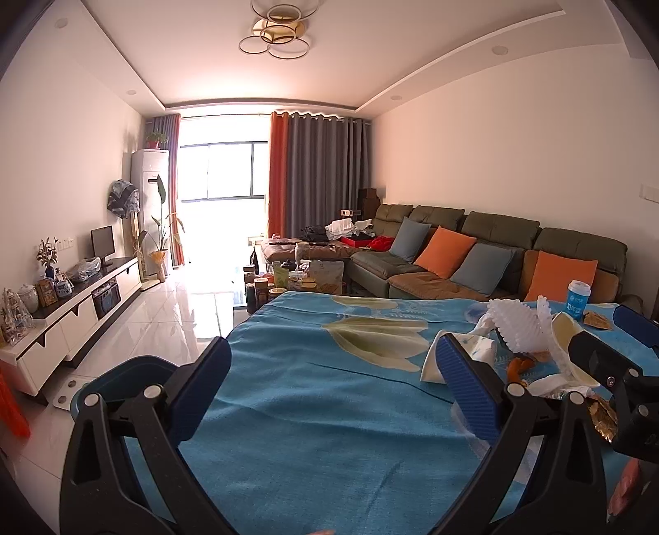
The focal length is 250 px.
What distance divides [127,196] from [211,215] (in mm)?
1422

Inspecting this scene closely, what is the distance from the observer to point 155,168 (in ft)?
8.097

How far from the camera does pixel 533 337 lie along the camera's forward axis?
20.4 centimetres

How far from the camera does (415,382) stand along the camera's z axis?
24.0 cm

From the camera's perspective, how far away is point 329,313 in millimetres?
405

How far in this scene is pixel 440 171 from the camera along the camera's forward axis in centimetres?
232.2

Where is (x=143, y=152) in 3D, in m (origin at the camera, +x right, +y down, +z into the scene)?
(-2.360, -1.398, 2.263)

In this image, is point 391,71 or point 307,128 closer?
point 391,71

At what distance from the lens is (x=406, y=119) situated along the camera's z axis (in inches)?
108.46

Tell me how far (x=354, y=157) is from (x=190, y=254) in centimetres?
288.3

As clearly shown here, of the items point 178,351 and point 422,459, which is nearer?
point 422,459

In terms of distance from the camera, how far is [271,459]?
14.4 centimetres

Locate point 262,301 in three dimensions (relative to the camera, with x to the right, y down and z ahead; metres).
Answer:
(-0.320, 0.170, 1.124)

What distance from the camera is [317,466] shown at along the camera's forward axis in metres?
0.141

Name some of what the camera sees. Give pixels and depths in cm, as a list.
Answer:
- blue tablecloth (313,412): 19.8 cm

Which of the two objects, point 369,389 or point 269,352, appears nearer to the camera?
point 369,389

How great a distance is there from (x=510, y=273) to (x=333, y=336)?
150.3 cm

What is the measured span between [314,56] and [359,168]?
203.7 cm
